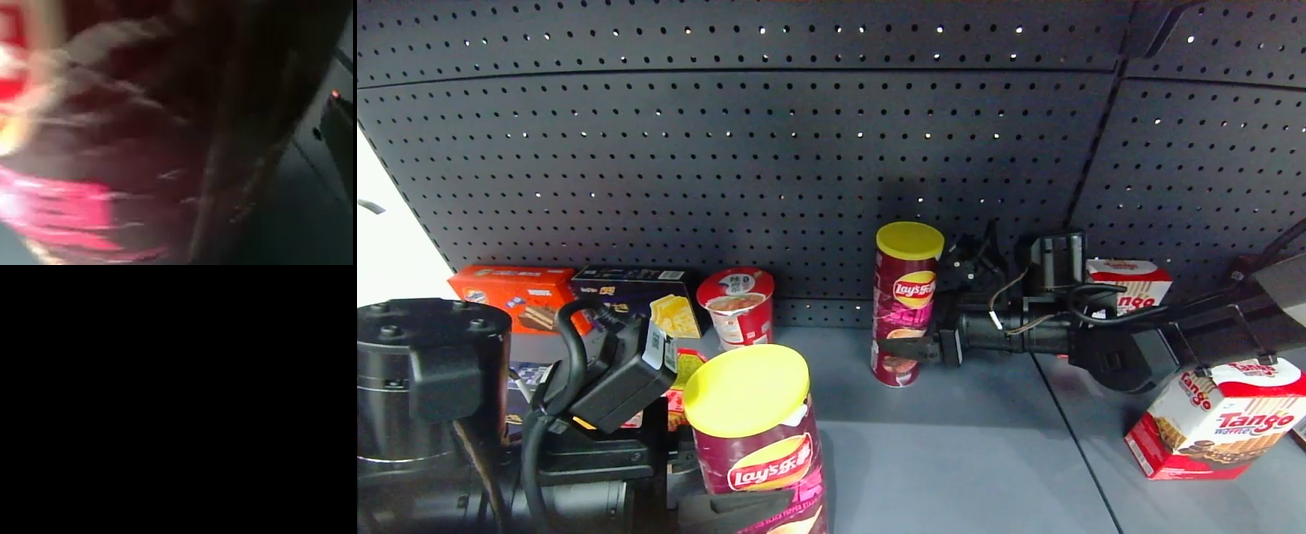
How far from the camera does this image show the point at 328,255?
20.4 centimetres

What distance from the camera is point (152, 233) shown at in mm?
85

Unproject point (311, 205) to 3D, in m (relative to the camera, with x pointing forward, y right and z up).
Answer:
(0.214, 0.056, -0.031)

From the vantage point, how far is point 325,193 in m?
0.22

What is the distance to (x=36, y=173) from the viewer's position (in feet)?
0.21

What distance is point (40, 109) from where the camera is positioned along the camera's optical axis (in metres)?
0.06

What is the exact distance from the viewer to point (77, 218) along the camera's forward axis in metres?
0.08

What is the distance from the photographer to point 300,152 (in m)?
0.23

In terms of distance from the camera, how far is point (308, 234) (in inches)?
8.20

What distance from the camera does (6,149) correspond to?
2.44 inches

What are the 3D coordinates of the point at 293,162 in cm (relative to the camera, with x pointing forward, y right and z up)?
(22.3, 5.1, -1.3)

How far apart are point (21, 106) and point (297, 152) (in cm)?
18.6

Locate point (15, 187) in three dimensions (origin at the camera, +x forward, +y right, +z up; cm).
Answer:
(7.0, -2.4, -0.8)
